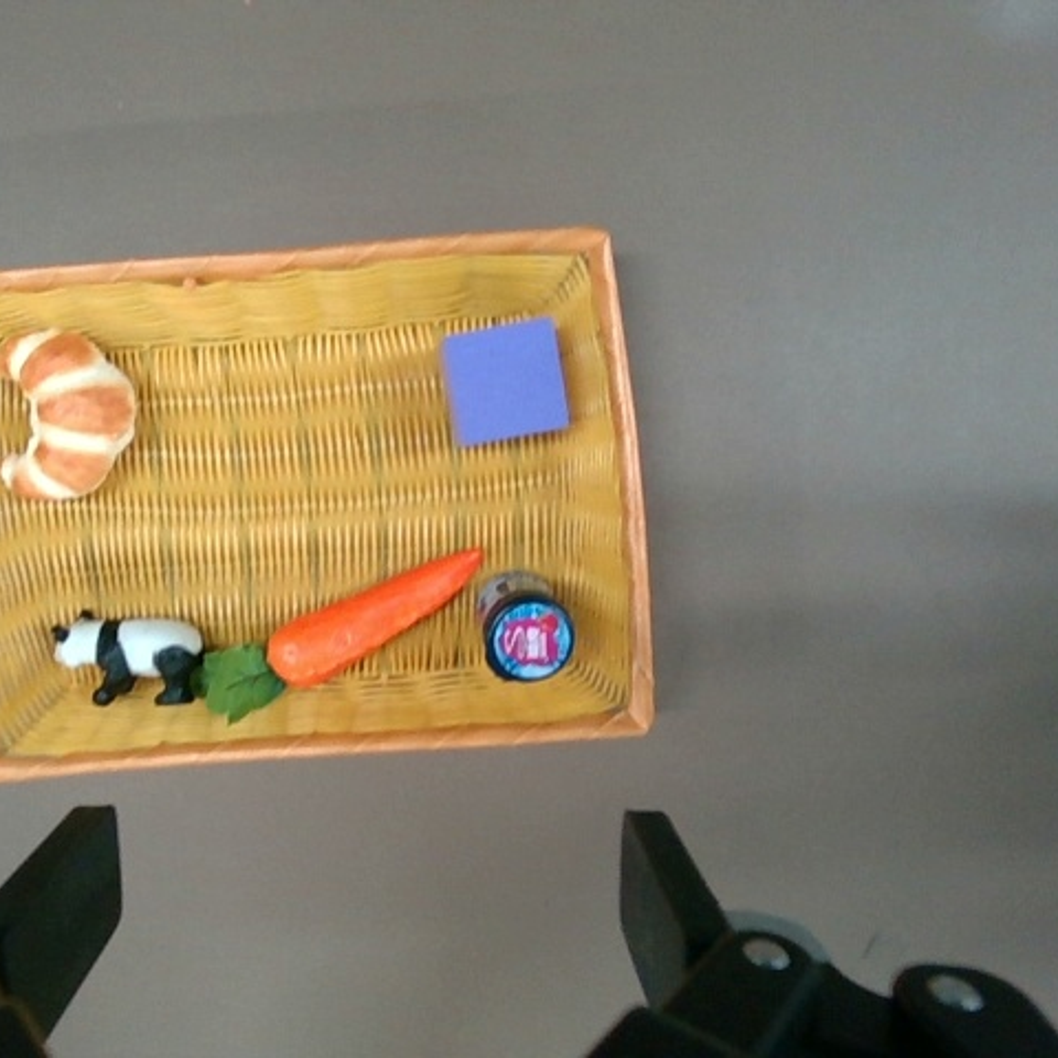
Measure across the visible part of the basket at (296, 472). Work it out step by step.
Actual size ≈ 27.7 cm
Edges: (256, 253), (296, 754)
Size in pixels = sqrt((296 - 256)^2 + (754 - 253)^2) = 503 px
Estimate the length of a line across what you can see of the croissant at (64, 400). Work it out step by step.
Actual size ≈ 9.3 cm
Edges: (59, 332), (73, 496)
Size in pixels = sqrt((73 - 59)^2 + (496 - 332)^2) = 165 px
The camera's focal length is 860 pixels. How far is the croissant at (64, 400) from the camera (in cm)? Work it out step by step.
Depth = focal length * actual size / size in pixels = 860 * 9.3 / 165 = 48.5 cm
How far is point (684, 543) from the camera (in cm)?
53.9
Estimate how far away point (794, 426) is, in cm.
53.3
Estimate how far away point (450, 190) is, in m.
0.517
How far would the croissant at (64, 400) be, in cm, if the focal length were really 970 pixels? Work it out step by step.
Depth = focal length * actual size / size in pixels = 970 * 9.3 / 165 = 54.7 cm
